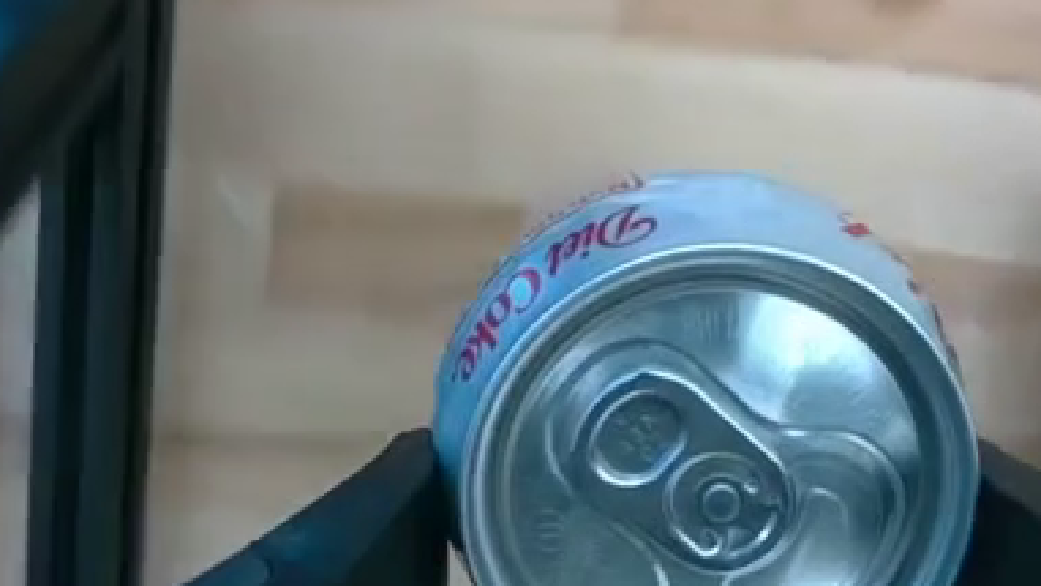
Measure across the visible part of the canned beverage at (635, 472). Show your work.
Actual size ~ 5.3 cm
Opposite edges: (459, 526), (954, 375)
Size in pixels = sqrt((954 - 459)**2 + (526 - 375)**2) = 518 px
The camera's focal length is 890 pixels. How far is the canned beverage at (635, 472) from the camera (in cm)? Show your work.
Depth = focal length * actual size / size in pixels = 890 * 5.3 / 518 = 9.1 cm
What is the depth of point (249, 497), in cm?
24.4
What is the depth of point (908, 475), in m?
0.092
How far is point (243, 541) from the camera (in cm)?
24.6
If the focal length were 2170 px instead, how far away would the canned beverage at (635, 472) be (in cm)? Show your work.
Depth = focal length * actual size / size in pixels = 2170 * 5.3 / 518 = 22.2 cm
